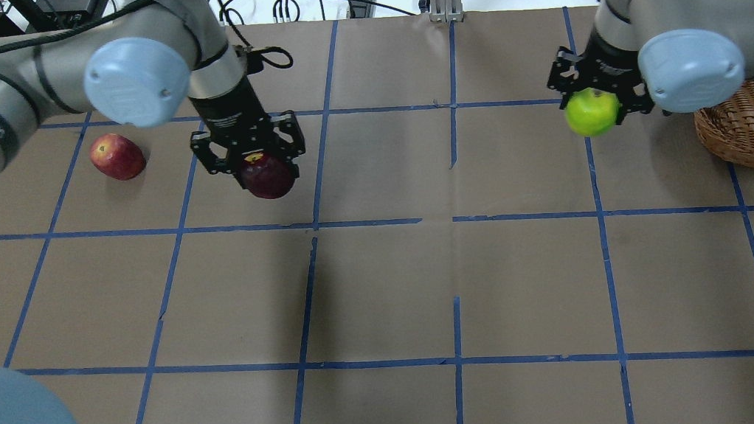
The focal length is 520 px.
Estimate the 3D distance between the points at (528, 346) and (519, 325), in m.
0.035
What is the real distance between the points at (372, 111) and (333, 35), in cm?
22.1
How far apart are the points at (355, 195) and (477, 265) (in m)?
0.252
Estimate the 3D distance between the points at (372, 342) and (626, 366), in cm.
38.6
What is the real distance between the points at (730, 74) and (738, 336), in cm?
50.7
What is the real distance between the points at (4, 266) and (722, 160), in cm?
126.4
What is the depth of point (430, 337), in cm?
80.1
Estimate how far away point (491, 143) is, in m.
0.945
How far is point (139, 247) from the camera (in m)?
0.900
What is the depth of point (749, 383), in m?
0.749
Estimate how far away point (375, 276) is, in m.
0.848
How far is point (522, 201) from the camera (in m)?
0.893
